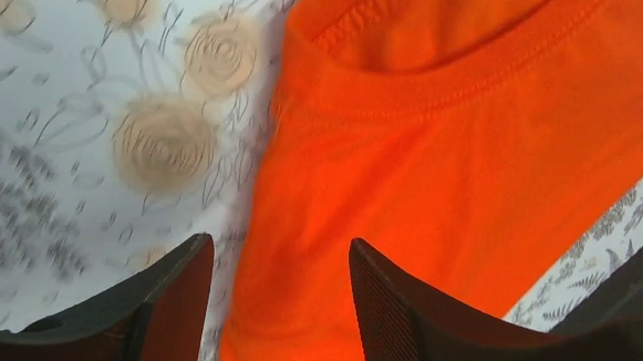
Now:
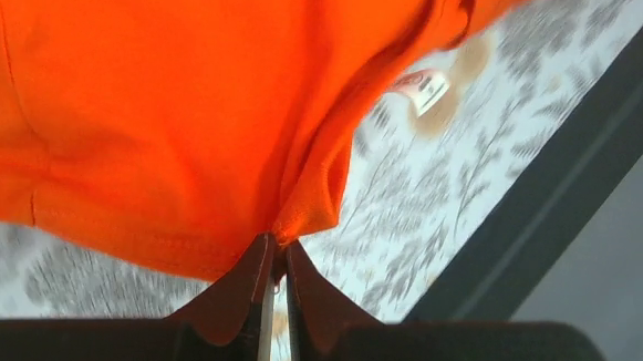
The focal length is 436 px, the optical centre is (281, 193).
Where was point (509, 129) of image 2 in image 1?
[544, 300]
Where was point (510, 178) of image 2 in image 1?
hidden
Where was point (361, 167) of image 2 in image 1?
hidden
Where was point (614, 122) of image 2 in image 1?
[635, 289]
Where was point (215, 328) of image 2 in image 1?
on the gripper
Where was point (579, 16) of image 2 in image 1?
[627, 208]
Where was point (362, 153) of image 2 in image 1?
hidden
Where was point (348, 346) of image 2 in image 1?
on the gripper
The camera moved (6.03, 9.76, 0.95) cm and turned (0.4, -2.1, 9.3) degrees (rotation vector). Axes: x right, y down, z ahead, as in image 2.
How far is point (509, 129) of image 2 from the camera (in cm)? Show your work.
Same point in image 1: (544, 300)
Lens distortion: small
Without the rotation = (544, 300) rotated by (-0.4, 2.1, -9.3) degrees = (581, 259)
Disparity in y = 259 - 129 = 130 px
Pixels from centre = 259 - 193 = 66 px
Depth = (focal length * move down - pixels from centre * move ahead) / disparity = (436 * 9.76 - 66 * 0.95) / 130 = (4255.36 - 62.7) / 130 = 4192.66 / 130 = 32.3 cm
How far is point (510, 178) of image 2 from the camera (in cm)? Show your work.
Same point in image 1: hidden, so can't triangulate
Estimated depth: about 33.8 cm
